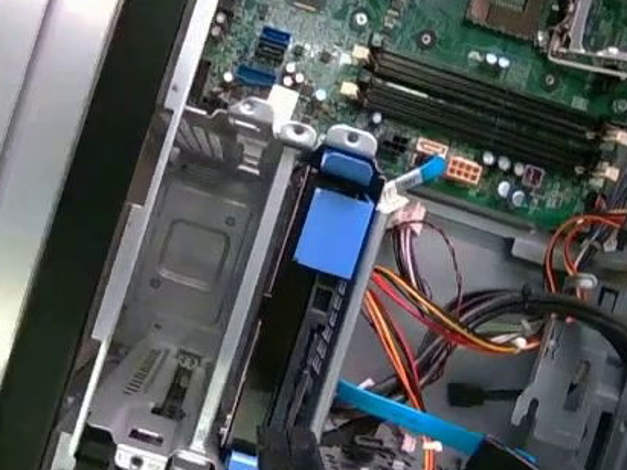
Where along the depth axis is the disk near (307, 341), counting from the camera? Measure in cm.
21.0
Where along the depth axis is the point at (554, 135), counting from the camera? Measure in cm.
35.9
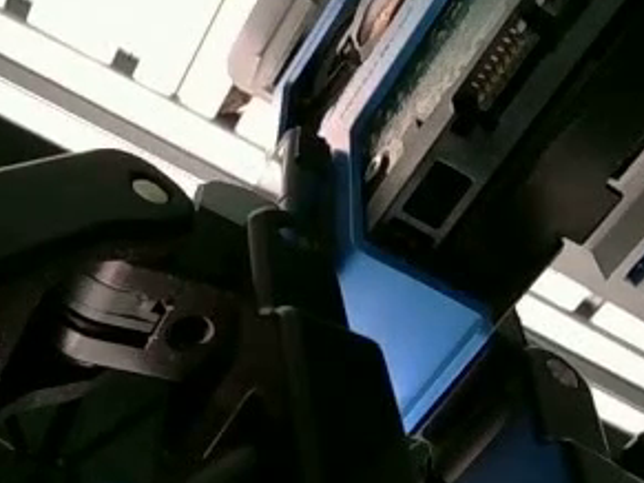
Where along the depth axis is the point at (565, 320), counting from the camera? Measure in cm.
35.2
Where along the depth axis is the blue side rail near (410, 335), counting from the camera? Measure in cm.
12.9
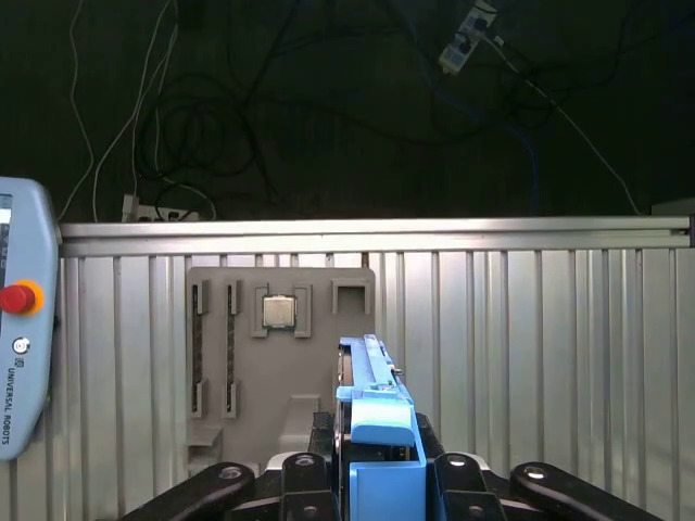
Where along the depth axis is the point at (136, 60), counting from the camera? Measure in cm.
130.7
Where along the depth axis is the point at (443, 308), counting from the camera? Measure in cm.
48.8
